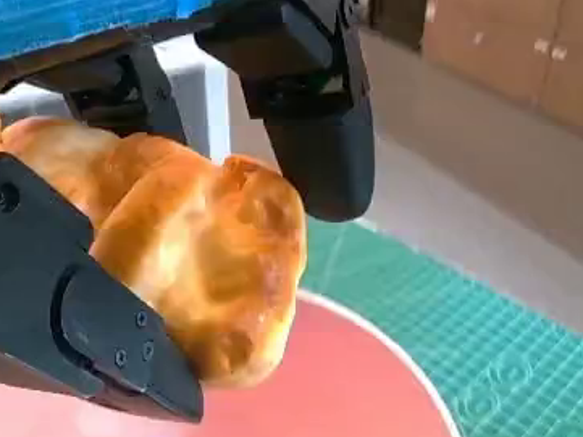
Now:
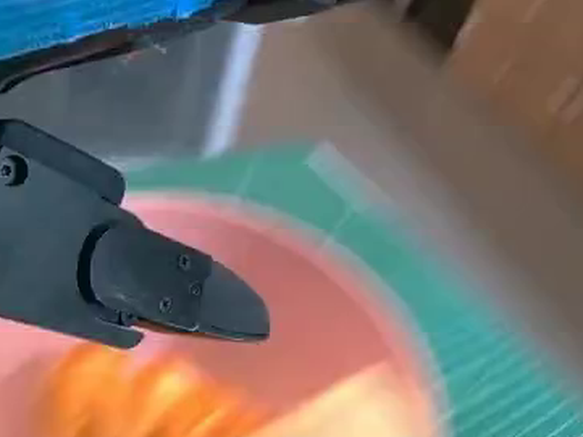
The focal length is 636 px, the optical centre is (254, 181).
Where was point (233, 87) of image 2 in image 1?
[220, 137]
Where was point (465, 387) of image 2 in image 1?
[508, 376]
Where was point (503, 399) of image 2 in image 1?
[547, 374]
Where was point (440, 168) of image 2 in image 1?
[448, 148]
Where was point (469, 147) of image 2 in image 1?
[470, 119]
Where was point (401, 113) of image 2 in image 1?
[394, 108]
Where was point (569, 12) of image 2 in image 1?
out of view
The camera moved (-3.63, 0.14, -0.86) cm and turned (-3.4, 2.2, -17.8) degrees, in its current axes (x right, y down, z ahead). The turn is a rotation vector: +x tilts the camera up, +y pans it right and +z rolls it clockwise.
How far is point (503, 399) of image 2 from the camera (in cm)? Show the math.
In image 1: (547, 374)
Lens distortion: small
Without the rotation = (547, 374) rotated by (3.4, -2.2, 17.8) degrees = (449, 405)
Shift in x = 449 − 503 = -54 px
Pixels from centre = 449 − 254 = 195 px
Depth = (focal length × move right − pixels from centre × move ahead) / shift = (636 × (-3.63) − 195 × (-0.86)) / (-54) = (-2308.68 − (-167.7)) / (-54) = -2140.98 / (-54) = 39.6 cm
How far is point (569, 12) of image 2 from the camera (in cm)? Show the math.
In image 1: out of view, so can't triangulate
Estimated depth ≈ 231.1 cm
